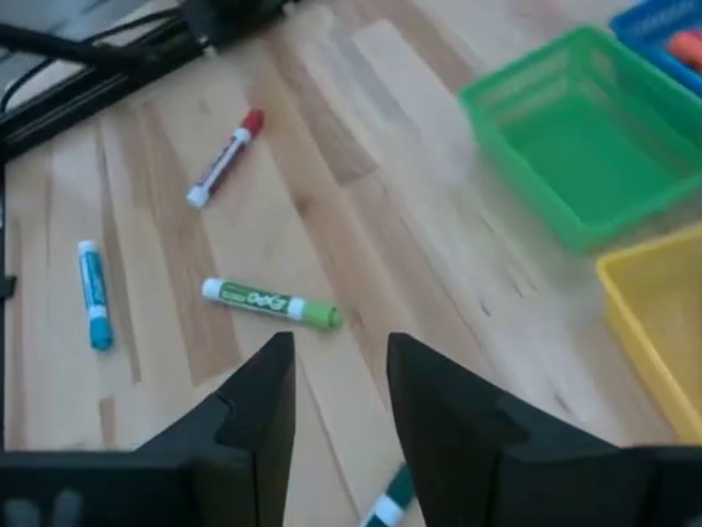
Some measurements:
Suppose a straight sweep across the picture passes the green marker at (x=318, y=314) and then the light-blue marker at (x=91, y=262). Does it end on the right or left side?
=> left
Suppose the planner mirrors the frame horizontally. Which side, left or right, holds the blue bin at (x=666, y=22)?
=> left
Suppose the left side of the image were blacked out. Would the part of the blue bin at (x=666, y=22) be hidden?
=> no
